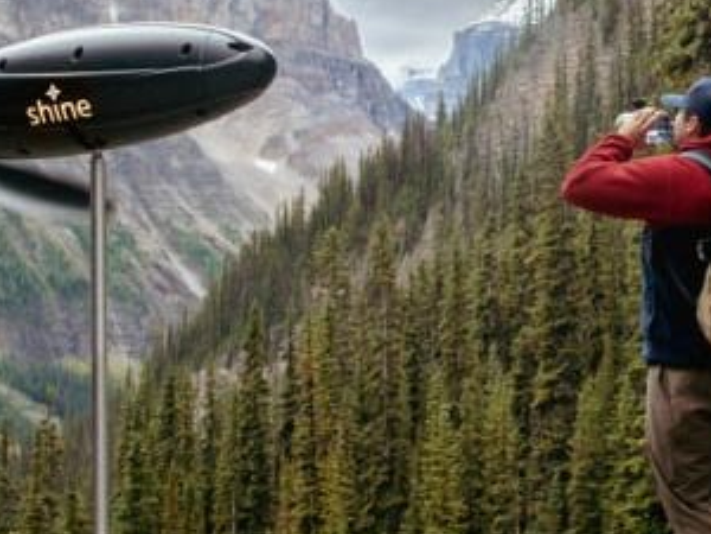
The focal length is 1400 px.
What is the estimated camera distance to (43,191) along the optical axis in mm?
5642

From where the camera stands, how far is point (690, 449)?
23.3 ft

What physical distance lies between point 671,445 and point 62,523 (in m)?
51.9

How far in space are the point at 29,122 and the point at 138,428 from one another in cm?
7786

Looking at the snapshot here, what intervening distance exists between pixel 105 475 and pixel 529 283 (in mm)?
65992

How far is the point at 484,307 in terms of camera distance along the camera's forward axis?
76255mm

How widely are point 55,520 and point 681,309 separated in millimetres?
57612

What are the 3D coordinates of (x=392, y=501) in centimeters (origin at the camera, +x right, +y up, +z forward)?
(178, -1025, 6192)

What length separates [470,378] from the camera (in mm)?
67069

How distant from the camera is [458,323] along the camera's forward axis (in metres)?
76.4

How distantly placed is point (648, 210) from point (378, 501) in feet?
185

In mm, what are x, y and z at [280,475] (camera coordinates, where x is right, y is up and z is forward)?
(-3185, -9467, 64953)

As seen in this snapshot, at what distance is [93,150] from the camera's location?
4.86 m

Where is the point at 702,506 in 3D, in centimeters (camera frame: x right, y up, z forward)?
(183, -125, 722)

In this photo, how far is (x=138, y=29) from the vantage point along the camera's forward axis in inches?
191

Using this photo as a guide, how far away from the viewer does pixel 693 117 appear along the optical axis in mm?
6939

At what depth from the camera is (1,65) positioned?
481 centimetres
